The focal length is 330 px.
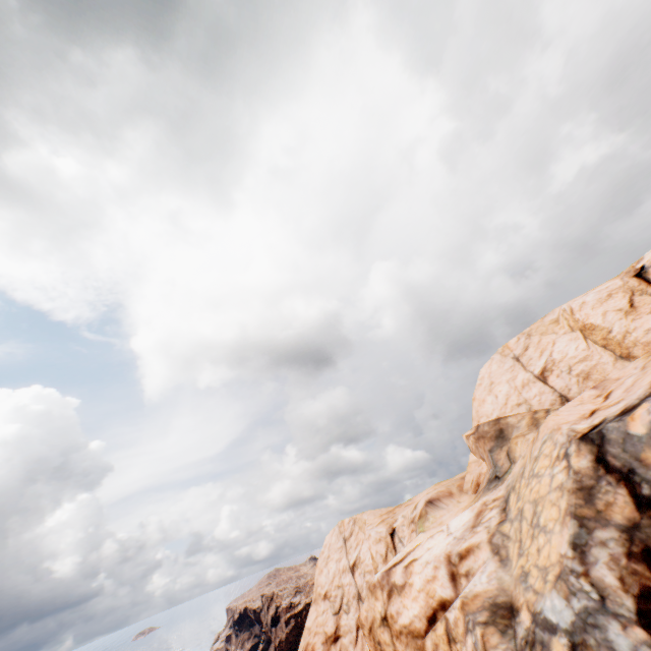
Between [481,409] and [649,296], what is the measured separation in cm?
2056

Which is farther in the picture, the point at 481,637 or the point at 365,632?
the point at 365,632

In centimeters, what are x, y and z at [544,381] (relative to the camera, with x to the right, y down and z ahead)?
(2264, 583, 3362)

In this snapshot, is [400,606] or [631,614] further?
[400,606]

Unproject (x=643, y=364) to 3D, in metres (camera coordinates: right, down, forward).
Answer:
(14.50, 1.79, 14.84)

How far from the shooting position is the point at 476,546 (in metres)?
15.9

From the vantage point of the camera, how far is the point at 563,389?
104ft

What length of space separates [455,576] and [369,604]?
6752 millimetres

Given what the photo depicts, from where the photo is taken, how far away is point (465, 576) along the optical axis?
15.8 meters

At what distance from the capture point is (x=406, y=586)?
17.8m

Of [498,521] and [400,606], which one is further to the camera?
[400,606]

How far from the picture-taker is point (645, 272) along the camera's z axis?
25281 millimetres

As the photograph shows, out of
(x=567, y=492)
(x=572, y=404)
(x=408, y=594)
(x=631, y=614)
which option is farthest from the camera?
(x=408, y=594)

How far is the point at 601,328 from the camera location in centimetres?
2770

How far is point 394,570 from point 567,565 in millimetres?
10618

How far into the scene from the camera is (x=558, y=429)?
1443cm

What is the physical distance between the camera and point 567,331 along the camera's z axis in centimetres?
3316

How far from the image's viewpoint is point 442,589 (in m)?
16.3

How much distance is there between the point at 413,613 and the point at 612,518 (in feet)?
38.2

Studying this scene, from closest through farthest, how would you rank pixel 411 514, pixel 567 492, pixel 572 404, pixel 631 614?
pixel 631 614, pixel 567 492, pixel 572 404, pixel 411 514

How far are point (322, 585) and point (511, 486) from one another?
48488 millimetres

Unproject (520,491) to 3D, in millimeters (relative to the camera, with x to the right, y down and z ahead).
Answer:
(9276, 7920, 15500)

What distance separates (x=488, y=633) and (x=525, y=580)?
2466 millimetres
